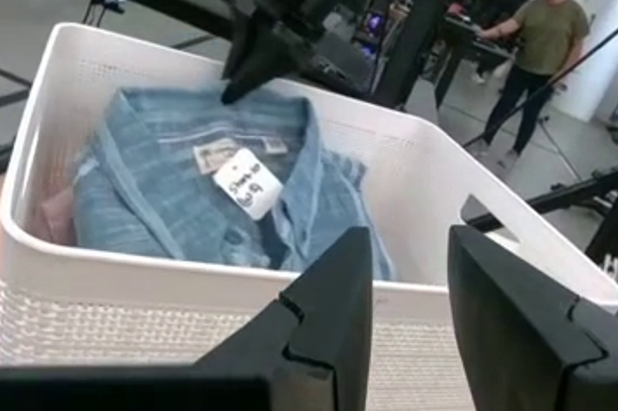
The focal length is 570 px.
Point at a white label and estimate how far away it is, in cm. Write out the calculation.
Pixel: (246, 178)
Edges: (228, 162), (272, 206)
Size in pixels = sqrt((272 - 228)^2 + (206 - 162)^2) = 62 px
Physical size: about 4.9 cm
Distance = focal length * physical size / size in pixels = 570 * 4.9 / 62 = 45.0 cm
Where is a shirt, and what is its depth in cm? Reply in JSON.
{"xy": [152, 208], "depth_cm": 37.0}
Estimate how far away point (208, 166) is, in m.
0.43
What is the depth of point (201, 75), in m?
0.46
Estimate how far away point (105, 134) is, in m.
0.40
